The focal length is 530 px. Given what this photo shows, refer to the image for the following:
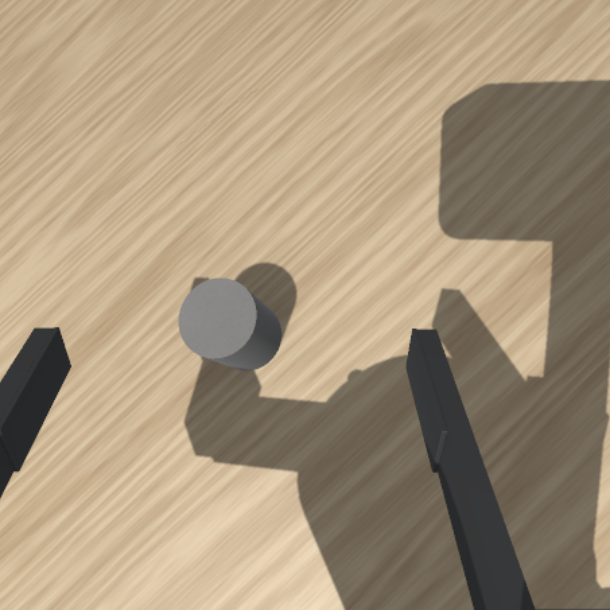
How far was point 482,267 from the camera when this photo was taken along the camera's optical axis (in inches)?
6.68

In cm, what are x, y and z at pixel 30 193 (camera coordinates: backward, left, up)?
(-21.2, 11.1, 4.5)

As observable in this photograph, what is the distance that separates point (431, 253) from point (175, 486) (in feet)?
0.369

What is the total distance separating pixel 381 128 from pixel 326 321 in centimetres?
7.2

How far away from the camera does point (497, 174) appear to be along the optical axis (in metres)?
0.176

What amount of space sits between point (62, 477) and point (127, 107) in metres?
0.143

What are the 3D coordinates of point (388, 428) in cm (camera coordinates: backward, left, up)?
(-16.4, -2.6, -3.8)

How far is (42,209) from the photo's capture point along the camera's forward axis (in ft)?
0.684

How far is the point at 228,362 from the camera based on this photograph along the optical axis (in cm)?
15.7

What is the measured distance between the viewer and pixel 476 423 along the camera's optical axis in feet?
0.524

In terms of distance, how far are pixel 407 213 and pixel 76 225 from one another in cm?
12.6

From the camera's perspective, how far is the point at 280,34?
20.6 centimetres

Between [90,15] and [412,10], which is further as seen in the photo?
[90,15]

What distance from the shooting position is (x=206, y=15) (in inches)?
8.47

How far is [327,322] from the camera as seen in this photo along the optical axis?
17.5 centimetres
